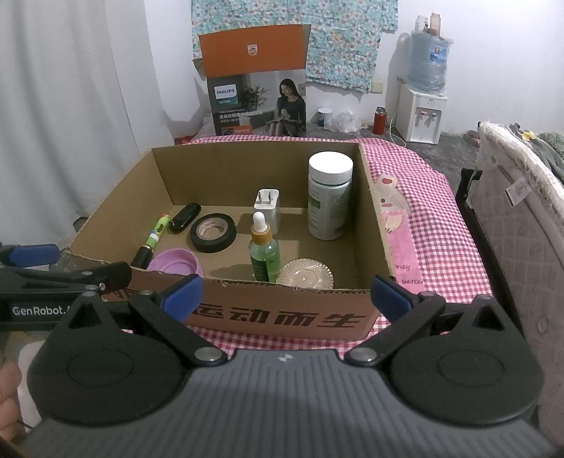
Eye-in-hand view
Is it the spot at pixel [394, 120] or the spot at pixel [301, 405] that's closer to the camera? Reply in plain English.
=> Checking the spot at pixel [394, 120] against the spot at pixel [301, 405], the one with less depth is the spot at pixel [301, 405].
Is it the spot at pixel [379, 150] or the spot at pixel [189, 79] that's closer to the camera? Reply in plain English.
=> Checking the spot at pixel [379, 150] against the spot at pixel [189, 79], the one with less depth is the spot at pixel [379, 150].
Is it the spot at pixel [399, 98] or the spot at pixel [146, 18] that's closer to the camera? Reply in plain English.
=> Checking the spot at pixel [399, 98] against the spot at pixel [146, 18], the one with less depth is the spot at pixel [146, 18].
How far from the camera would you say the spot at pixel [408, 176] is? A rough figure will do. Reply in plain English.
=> The distance from the camera to the spot at pixel [408, 176] is 0.45 m.
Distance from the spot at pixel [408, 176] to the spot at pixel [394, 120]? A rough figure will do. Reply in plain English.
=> The segment joining the spot at pixel [394, 120] and the spot at pixel [408, 176] has a length of 1.49 m.
